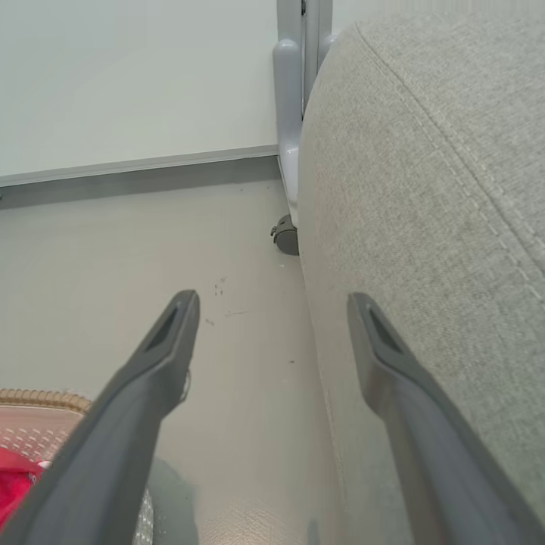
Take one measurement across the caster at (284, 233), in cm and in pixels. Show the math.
Real size ≈ 5.5 cm
Edge pixels: (278, 222), (295, 255)
Apparent size = √((295 - 278)² + (255 - 222)²) = 37 px
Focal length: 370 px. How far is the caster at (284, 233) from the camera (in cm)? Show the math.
Distance = focal length × real size / apparent size = 370 × 5.5 / 37 = 55.0 cm
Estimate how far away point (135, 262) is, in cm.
58.4
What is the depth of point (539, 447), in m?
0.090
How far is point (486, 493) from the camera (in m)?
0.055
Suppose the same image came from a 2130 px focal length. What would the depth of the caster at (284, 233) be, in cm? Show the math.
Distance = focal length × real size / apparent size = 2130 × 5.5 / 37 = 316.6 cm
